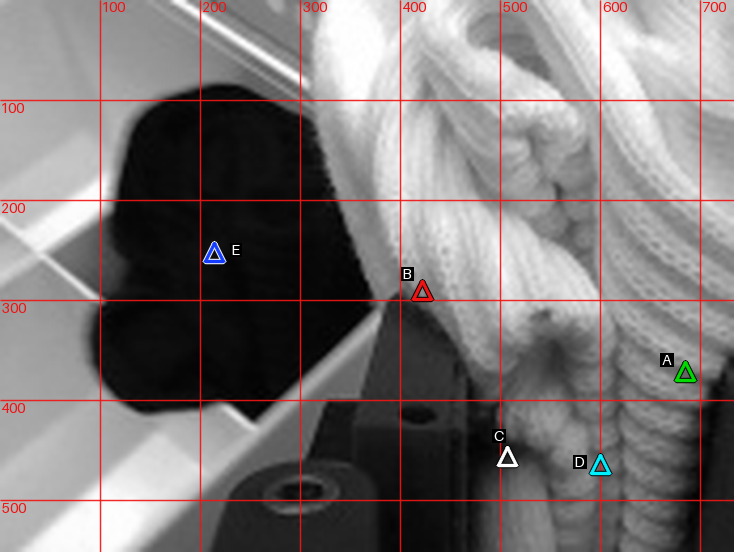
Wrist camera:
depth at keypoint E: 8 inches.
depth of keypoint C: 4 inches.
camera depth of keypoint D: 4 inches.
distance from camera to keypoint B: 4 inches.
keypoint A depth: 3 inches.
